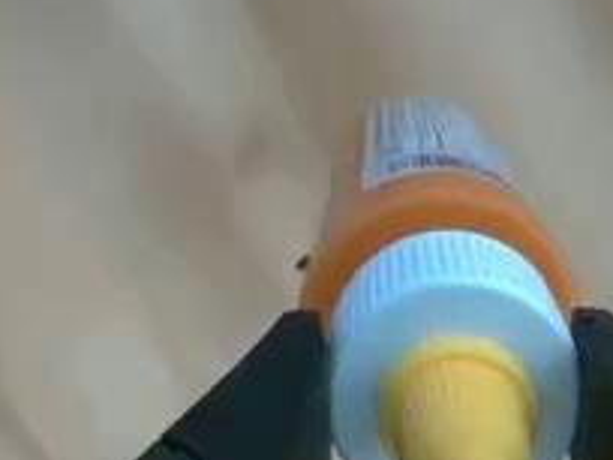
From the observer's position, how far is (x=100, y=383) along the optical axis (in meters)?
0.296

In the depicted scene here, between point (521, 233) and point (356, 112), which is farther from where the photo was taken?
point (356, 112)

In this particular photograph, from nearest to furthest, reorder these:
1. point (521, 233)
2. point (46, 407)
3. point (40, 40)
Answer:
point (521, 233), point (40, 40), point (46, 407)

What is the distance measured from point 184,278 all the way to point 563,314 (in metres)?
0.193

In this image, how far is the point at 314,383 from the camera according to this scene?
3.44 inches

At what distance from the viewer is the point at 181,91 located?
10.92 inches

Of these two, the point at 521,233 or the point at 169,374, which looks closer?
the point at 521,233

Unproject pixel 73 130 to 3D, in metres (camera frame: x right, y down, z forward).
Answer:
(-0.065, -0.028, 0.280)

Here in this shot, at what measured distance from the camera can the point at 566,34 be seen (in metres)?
0.273

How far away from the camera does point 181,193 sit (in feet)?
0.931

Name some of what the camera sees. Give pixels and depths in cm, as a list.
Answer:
- small bottle (440, 356): 9.5 cm

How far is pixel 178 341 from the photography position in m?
0.293

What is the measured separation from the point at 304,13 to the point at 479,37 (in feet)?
0.163

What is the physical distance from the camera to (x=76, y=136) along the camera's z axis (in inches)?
11.04

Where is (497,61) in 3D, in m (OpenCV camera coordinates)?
(0.055, -0.048, 0.275)

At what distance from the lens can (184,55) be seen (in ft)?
0.903

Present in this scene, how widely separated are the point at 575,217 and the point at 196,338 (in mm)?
117

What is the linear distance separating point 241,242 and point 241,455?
215 millimetres
